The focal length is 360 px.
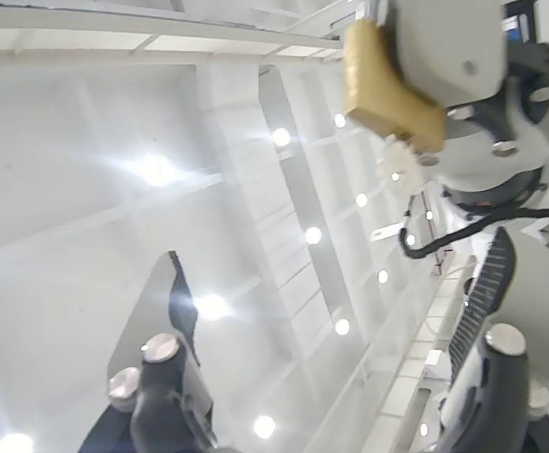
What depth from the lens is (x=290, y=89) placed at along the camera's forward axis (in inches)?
207.15

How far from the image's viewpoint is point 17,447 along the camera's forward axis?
3046 millimetres

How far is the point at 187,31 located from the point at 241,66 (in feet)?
3.288

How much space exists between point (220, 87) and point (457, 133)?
4563 mm

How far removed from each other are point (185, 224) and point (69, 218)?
1126 mm

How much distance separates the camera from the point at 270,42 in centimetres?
439.0

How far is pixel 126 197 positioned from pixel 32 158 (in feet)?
2.948

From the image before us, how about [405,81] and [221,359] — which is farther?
[221,359]

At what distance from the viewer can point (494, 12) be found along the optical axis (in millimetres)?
122

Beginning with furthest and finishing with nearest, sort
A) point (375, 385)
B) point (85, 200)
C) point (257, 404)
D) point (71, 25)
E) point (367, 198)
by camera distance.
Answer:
point (367, 198)
point (375, 385)
point (257, 404)
point (85, 200)
point (71, 25)

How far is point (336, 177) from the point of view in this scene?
18.572 ft

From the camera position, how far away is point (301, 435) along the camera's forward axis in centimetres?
452.6

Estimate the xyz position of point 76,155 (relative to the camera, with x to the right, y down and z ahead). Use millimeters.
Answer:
(-1922, -710, 3719)

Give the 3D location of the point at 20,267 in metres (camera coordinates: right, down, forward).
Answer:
(-2.229, 0.354, 3.315)

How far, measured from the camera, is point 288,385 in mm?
4530

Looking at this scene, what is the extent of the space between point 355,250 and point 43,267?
416.8 centimetres

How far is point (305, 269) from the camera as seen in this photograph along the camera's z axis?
16.240ft

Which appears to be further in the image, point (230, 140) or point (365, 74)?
point (230, 140)

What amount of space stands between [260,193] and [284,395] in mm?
2589

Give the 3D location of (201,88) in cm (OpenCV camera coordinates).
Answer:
(-80.5, -163.5, 436.1)

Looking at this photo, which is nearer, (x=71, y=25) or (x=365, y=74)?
(x=365, y=74)

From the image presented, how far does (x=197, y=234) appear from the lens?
13.802 ft

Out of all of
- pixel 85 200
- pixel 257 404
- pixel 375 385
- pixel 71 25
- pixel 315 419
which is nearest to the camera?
pixel 71 25
